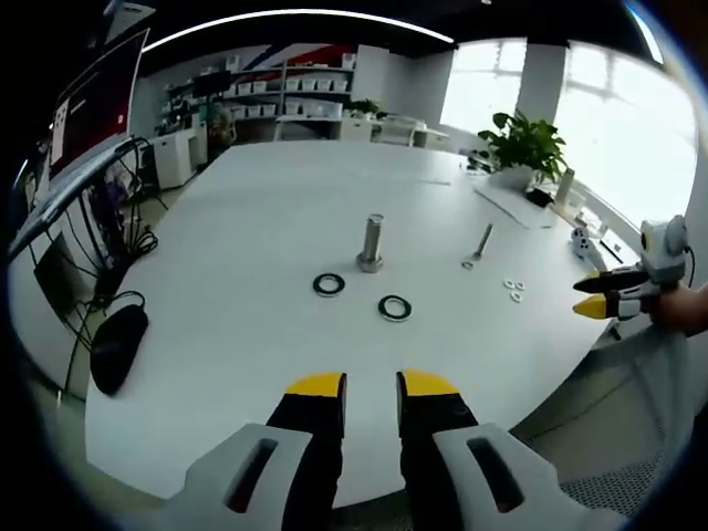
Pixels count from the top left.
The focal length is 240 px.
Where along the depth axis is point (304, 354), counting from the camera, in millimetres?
It's about 192 millimetres away.

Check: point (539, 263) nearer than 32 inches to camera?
Yep

